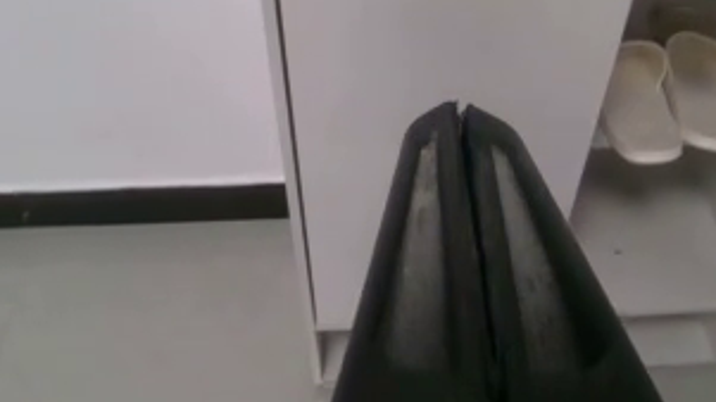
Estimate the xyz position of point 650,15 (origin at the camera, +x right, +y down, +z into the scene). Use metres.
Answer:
(0.331, -0.211, 0.863)

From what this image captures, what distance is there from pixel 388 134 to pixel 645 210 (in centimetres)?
49.9

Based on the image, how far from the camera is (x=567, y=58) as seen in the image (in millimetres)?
572

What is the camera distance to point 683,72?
80.8 centimetres

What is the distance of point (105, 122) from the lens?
99.7 cm

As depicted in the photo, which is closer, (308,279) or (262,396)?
(308,279)

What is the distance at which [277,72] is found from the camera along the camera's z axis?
1.835 ft

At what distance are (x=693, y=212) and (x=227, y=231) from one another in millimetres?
633

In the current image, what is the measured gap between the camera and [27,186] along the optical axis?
1085 millimetres

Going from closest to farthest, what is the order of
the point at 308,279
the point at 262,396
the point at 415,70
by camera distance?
the point at 415,70, the point at 308,279, the point at 262,396

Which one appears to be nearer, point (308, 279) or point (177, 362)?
point (308, 279)

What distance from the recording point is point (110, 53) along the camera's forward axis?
2.990 feet

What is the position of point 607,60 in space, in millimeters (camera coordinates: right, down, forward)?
(188, -106, 576)

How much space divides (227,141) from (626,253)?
52.5 cm

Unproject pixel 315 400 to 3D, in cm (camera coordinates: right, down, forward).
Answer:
(-5.2, 24.5, 98.6)

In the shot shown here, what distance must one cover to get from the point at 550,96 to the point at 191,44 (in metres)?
0.47

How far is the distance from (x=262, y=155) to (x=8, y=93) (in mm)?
316

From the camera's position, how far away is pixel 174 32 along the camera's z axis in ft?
2.93

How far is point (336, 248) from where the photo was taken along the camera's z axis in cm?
74.7

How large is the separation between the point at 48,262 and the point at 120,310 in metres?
0.13

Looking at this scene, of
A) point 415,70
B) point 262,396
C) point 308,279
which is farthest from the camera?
point 262,396

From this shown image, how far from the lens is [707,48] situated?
804 mm
